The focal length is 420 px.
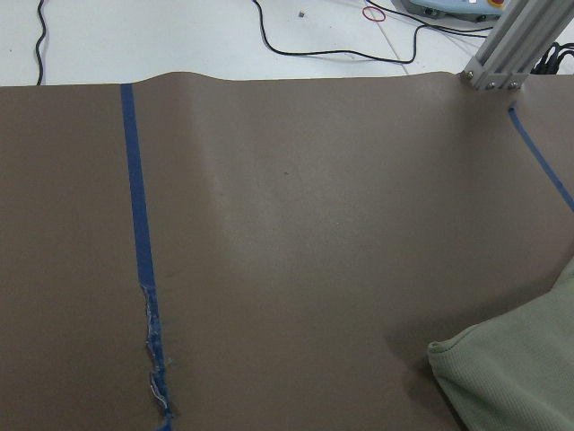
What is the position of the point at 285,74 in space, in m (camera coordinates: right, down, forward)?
(-0.003, -0.202, 0.589)

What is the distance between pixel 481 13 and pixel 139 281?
76.6cm

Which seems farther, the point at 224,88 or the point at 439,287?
the point at 224,88

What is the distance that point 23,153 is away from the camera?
1.038ft

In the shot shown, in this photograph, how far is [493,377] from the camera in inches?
11.18

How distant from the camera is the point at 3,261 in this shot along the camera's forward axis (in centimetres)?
27.1

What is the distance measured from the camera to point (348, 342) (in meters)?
0.287

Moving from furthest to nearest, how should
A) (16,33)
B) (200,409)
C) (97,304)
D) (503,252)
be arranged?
1. (16,33)
2. (503,252)
3. (97,304)
4. (200,409)

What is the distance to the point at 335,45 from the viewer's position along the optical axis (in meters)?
0.650

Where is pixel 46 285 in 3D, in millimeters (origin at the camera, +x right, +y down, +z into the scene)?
(-155, 44, 268)

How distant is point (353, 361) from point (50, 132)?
0.290m

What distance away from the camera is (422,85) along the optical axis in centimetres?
45.8

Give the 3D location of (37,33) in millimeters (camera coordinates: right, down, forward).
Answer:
(-322, -237, 534)

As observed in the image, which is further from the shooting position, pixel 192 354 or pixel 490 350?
pixel 490 350

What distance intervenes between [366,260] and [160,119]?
0.691 ft

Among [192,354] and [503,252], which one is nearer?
[192,354]

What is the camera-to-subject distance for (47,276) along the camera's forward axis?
271 millimetres

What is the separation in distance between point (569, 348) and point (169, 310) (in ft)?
0.975

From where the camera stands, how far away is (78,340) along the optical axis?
0.835 ft

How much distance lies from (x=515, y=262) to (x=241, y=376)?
0.247 metres

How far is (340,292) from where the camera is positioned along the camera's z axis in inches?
12.04

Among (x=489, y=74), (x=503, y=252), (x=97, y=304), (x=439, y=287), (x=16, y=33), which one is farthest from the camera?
(x=16, y=33)

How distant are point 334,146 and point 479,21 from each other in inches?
22.65
